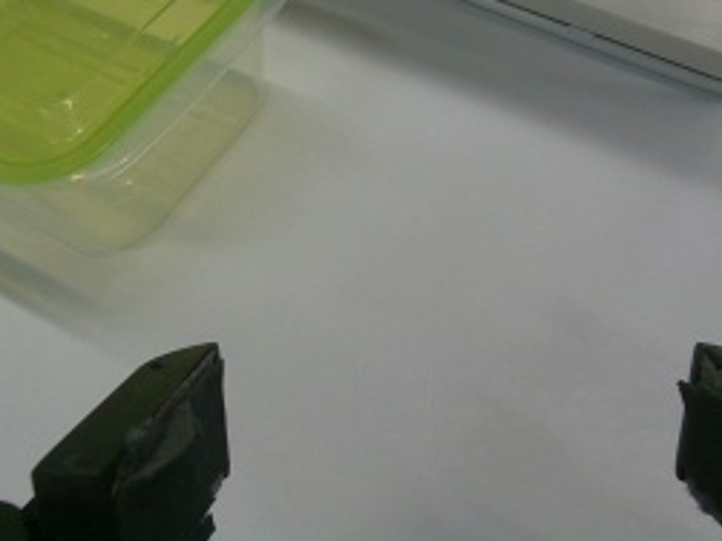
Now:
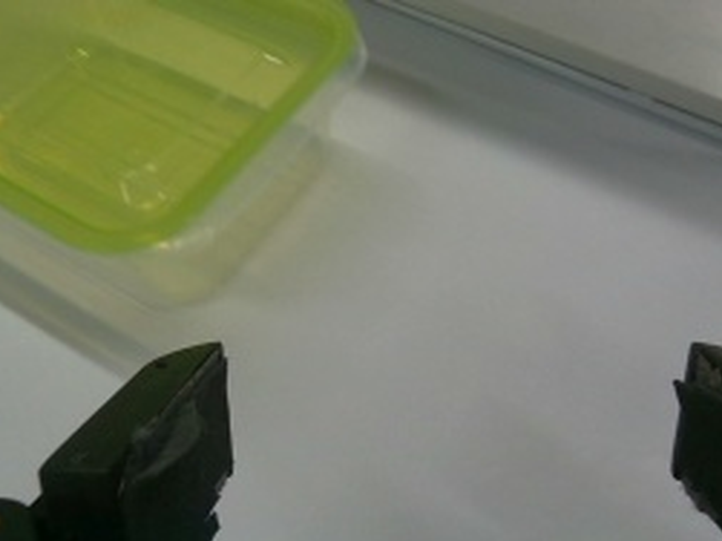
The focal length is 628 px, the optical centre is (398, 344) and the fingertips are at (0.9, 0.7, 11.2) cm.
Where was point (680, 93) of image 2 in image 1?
[618, 26]
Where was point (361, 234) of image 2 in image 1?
[297, 176]
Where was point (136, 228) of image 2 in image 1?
[50, 161]
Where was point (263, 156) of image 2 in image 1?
[176, 90]
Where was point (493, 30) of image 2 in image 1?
out of view
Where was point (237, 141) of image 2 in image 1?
[152, 75]
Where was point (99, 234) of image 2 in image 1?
[12, 167]
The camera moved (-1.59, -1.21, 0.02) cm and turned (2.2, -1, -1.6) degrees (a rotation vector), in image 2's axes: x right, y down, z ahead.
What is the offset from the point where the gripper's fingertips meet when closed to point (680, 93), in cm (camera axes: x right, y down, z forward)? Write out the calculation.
In image 1: (618, 26)
Lens distortion: small
Without the rotation = (618, 26) rotated by (-2.2, 1, 1.6) degrees = (635, 60)
Parallax in x = 635 - 680 = -45 px
Pixels from centre = 635 - 398 = 237 px
Depth = (focal length * move right - pixels from centre * move ahead) / parallax = (628 * (-1.59) - 237 * 0.02) / (-45) = (-998.52 - 4.74) / (-45) = -1003.26 / (-45) = 22.3 cm
Right of the camera = (x - centre x) * depth / focal length = (680 - 398) * 22.3 / 628 = 10.0 cm
Down from the camera = (y - centre y) * depth / focal length = (93 - 344) * 22.3 / 628 = -8.9 cm
From the fingertips = (right, down, depth) - fingertips = (10.0, -8.9, 22.3) - (0.9, 0.7, 11.2) = (9.1, -9.6, 11.1) cm
If I closed now, would that point be between the fingertips? no
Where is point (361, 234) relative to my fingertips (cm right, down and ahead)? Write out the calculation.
In image 1: (297, 176)
Lens distortion: small
Without the rotation = (297, 176) rotated by (-2.2, 1, 1.6) degrees = (313, 199)
Parallax in x = 313 - 361 = -48 px
Pixels from centre = 313 - 398 = -85 px
Depth = (focal length * move right - pixels from centre * move ahead) / parallax = (628 * (-1.59) - (-85) * 0.02) / (-48) = (-998.52 - (-1.7)) / (-48) = -996.82 / (-48) = 20.8 cm
Right of the camera = (x - centre x) * depth / focal length = (361 - 398) * 20.8 / 628 = -1.2 cm
Down from the camera = (y - centre y) * depth / focal length = (234 - 344) * 20.8 / 628 = -3.6 cm
From the fingertips = (right, down, depth) - fingertips = (-1.2, -3.6, 20.8) - (0.9, 0.7, 11.2) = (-2.1, -4.3, 9.6) cm
If I closed now, would that point be between the fingertips? no
